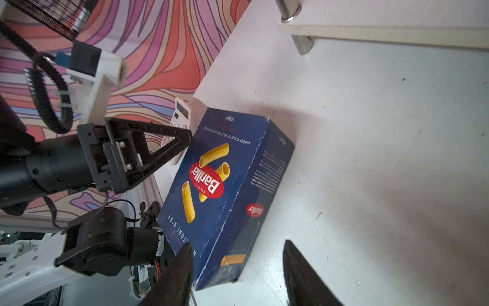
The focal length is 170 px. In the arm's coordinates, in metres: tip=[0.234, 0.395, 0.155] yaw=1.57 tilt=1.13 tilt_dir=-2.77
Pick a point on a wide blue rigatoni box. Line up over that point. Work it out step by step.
Wide blue rigatoni box: pixel (230, 174)
Spot straight below the gripper: (309, 254)
Error right in the picture ≈ -0.056 m
Error up in the picture ≈ 0.079 m
Picture right, in the arm's axes = (cos(yaw), sin(yaw)) = (cos(1.57), sin(1.57)) = (0.001, 1.000)
Picture up, in the arm's axes = (-sin(yaw), cos(yaw)) = (-1.000, 0.001)
Move = error right * picture right + error up * picture up = -0.056 * (0.001, 1.000) + 0.079 * (-1.000, 0.001) = (-0.079, -0.056) m
New position = tip + move = (0.234, 0.395) + (-0.079, -0.056) = (0.155, 0.339) m
Distance to move = sqrt((-0.079)^2 + (-0.056)^2) = 0.097 m
Lined up before the move (within 0.02 m)? 0.097 >= 0.02, so no
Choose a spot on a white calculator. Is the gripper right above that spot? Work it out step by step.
White calculator: pixel (180, 118)
Spot straight below the gripper: (309, 254)
Error right in the picture ≈ -0.253 m
Error up in the picture ≈ 0.296 m
Picture right, in the arm's axes = (cos(yaw), sin(yaw)) = (cos(1.57), sin(1.57)) = (0.001, 1.000)
Picture up, in the arm's axes = (-sin(yaw), cos(yaw)) = (-1.000, 0.001)
Move = error right * picture right + error up * picture up = -0.253 * (0.001, 1.000) + 0.296 * (-1.000, 0.001) = (-0.296, -0.253) m
New position = tip + move = (0.234, 0.395) + (-0.296, -0.253) = (-0.062, 0.142) m
Distance to move = sqrt((-0.296)^2 + (-0.253)^2) = 0.389 m
Lined up (within 0.02 m)? 0.389 >= 0.02, so no
